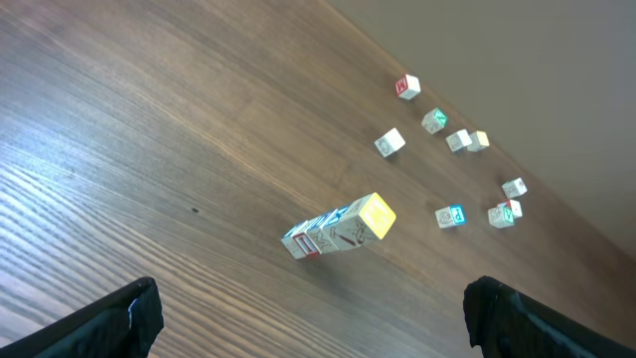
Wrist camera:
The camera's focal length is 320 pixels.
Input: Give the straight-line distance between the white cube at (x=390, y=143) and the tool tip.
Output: 42.1 cm.
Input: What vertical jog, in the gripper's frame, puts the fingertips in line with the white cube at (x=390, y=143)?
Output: 9.5 cm down.
